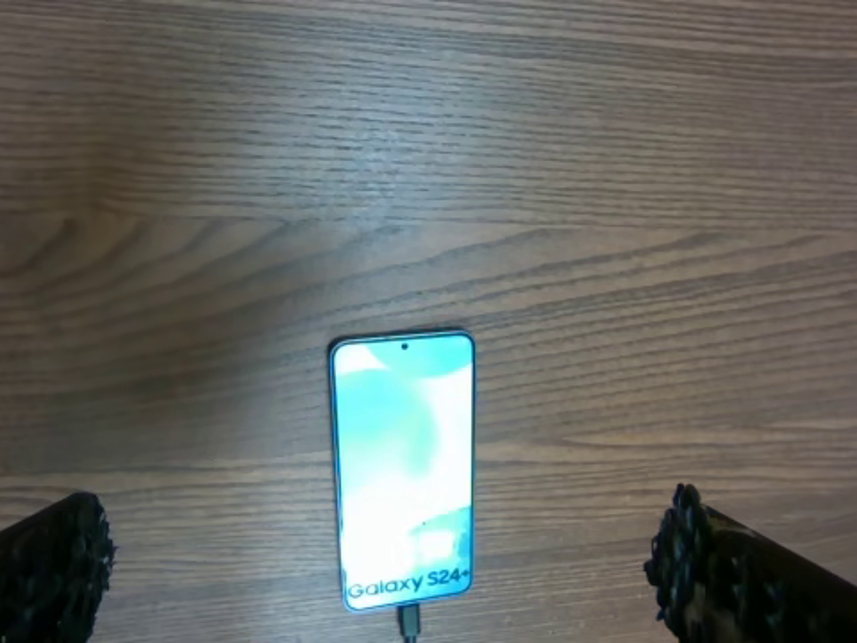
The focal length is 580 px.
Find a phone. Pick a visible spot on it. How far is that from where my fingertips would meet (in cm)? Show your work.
Where the fingertips would meet: pixel (386, 527), depth ~ 9.5 cm
Phone: pixel (400, 374), depth ~ 29.4 cm
Ahead = object depth - fingertip depth = 29.4 - 9.5 = 19.9 cm
Right of the fingertips ~ 0.5 cm
Down from the fingertips ~ -0.8 cm
Total distance = sqrt(ahead**2 + right**2 + down**2) = sqrt(19.9**2 + 0.5**2 + (-0.8)**2) = 19.9 cm
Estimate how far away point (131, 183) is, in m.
0.26
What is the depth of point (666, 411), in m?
0.35
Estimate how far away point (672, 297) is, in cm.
32.9
